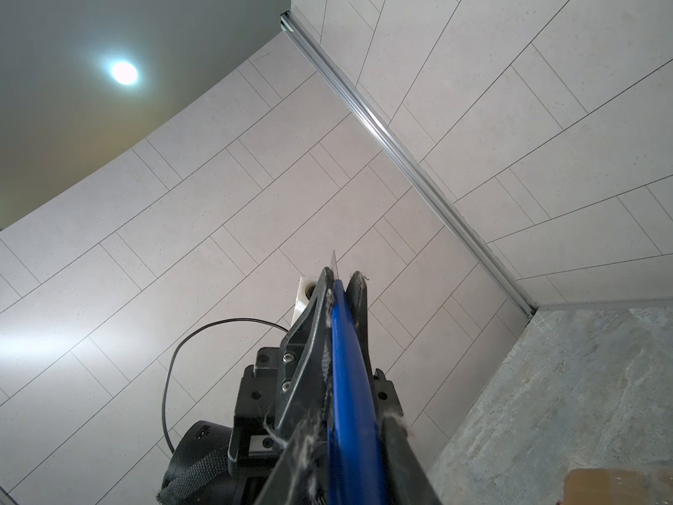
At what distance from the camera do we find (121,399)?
55.9 cm

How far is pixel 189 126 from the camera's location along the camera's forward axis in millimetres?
700

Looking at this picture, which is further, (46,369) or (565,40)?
(46,369)

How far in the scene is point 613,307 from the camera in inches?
21.10

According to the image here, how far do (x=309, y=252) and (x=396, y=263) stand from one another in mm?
222

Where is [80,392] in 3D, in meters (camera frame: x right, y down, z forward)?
(-0.503, 0.257, 0.549)

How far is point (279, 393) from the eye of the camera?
0.162 m

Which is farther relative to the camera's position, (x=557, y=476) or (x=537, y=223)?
(x=537, y=223)

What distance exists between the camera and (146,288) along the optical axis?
0.611 m

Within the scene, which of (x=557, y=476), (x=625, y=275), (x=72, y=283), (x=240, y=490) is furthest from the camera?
(x=72, y=283)

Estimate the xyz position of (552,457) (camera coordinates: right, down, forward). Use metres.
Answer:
(0.329, 0.292, 0.406)

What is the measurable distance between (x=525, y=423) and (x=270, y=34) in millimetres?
982

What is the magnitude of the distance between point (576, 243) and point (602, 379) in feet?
0.789

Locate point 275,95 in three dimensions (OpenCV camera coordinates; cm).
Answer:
(-15.6, -37.1, 75.3)

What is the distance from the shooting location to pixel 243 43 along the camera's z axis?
712 mm

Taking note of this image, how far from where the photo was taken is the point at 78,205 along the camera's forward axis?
62.2 cm

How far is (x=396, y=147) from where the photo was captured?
0.757 m

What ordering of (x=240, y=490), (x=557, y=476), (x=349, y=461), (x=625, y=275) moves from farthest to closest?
(x=625, y=275)
(x=557, y=476)
(x=240, y=490)
(x=349, y=461)

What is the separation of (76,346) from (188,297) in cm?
22.1

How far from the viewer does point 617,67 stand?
37.9 centimetres

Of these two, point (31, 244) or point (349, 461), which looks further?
point (31, 244)

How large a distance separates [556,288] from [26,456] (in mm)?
1140

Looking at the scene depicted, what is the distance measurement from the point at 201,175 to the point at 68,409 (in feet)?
1.686
